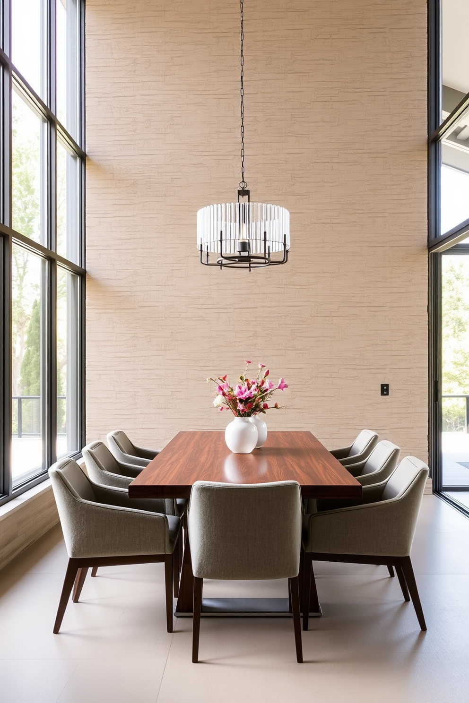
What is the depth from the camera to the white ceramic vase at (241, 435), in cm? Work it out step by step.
Opposite edges: (241, 417), (241, 453)
Real span parallel to the image plane ≈ 22.7 cm
Span in pixels = 453 - 417 = 36 px
Focal length ≈ 550 px
Depth = focal length × real span / span in pixels = 550 × 22.7 / 36 = 346.8 cm
